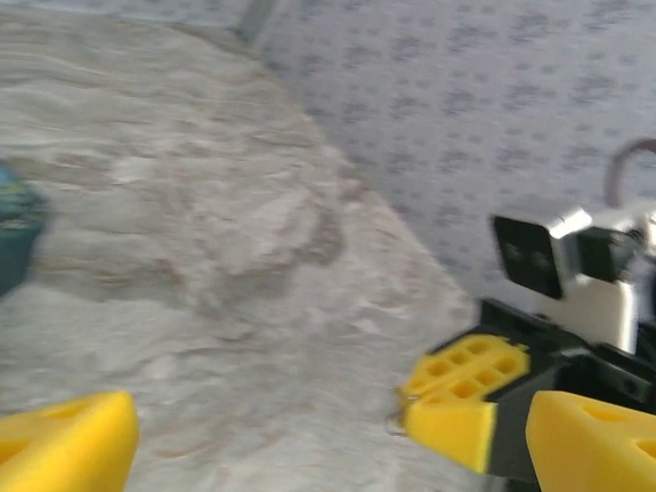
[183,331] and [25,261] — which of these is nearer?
[25,261]

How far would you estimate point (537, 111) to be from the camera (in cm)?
58.8

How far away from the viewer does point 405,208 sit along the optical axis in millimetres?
717

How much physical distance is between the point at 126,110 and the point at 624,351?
18.91 inches

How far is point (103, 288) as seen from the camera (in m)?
0.341

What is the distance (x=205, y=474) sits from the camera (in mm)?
308

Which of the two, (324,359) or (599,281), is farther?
(324,359)

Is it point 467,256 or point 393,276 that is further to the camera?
point 467,256

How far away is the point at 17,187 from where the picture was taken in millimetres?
265

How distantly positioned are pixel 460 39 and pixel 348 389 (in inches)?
19.23

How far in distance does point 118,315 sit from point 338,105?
52.6 cm

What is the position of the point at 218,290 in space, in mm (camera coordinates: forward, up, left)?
(406, -41, 100)

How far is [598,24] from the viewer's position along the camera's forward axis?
531 mm

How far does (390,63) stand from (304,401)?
514 mm

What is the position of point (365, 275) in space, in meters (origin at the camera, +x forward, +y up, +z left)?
(0.553, -0.036, -0.046)

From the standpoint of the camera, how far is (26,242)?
264mm

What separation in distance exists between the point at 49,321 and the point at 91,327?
0.027 meters

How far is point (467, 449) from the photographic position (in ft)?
0.603

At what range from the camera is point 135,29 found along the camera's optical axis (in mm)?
569

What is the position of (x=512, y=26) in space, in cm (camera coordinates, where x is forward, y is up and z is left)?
(57.8, 28.2, -23.8)

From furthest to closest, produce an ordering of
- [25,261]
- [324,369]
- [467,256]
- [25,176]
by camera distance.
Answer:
[467,256] → [324,369] → [25,176] → [25,261]

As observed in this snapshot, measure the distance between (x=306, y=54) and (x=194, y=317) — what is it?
0.545 metres

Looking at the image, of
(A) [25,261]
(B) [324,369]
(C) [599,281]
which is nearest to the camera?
(C) [599,281]
